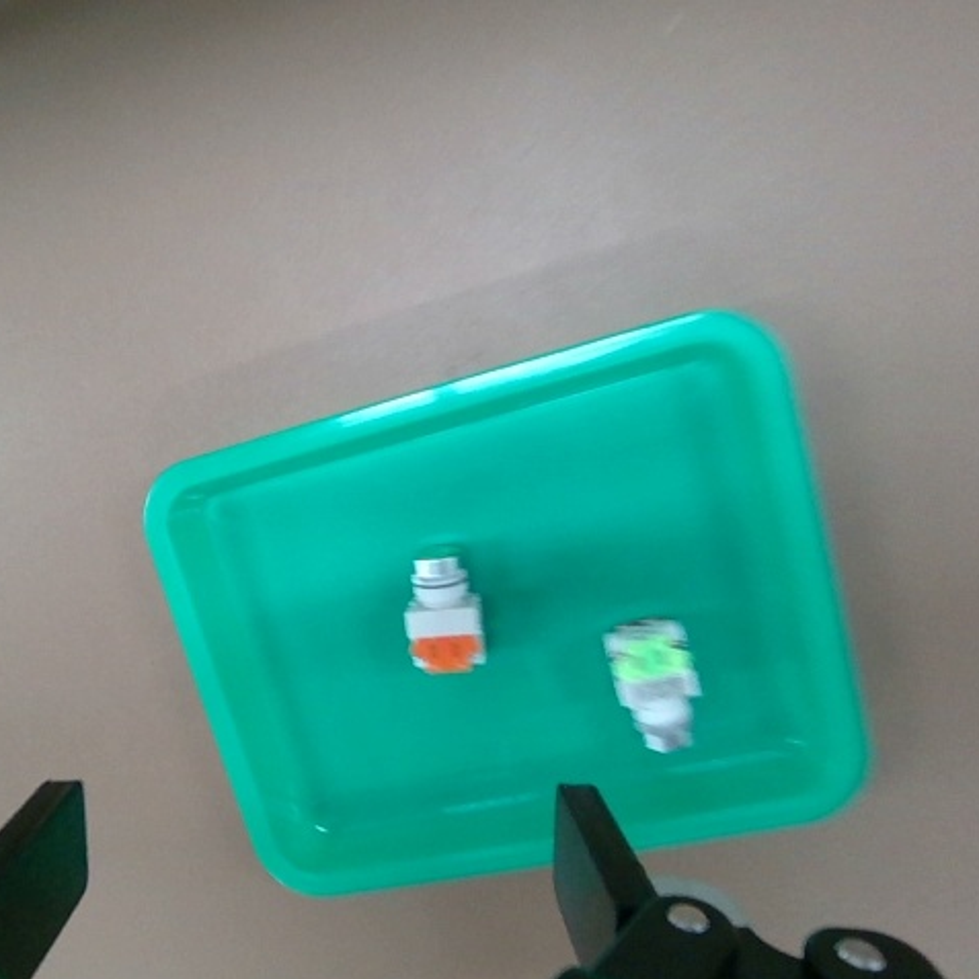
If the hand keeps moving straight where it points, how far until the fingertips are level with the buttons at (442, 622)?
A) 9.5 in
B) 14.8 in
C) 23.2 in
A)

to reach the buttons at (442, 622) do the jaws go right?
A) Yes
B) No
A)

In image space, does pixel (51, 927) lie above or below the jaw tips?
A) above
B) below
B)

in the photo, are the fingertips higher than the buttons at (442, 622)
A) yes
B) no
B)

